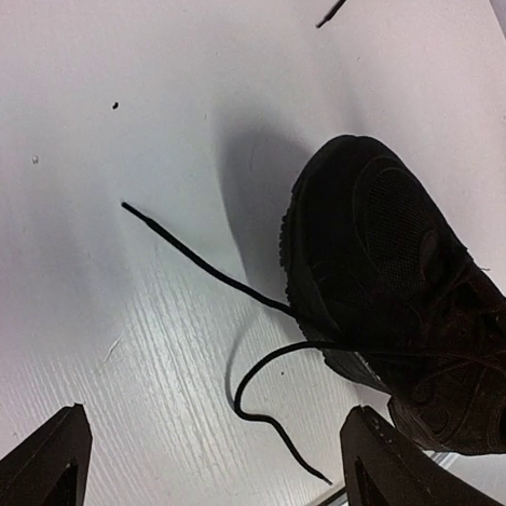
| the shoe located at (384, 279) left/right from fingers | 97 mm to the right |
| remaining stroke from the fingertips to the shoe located at (384, 279) | 113 mm |
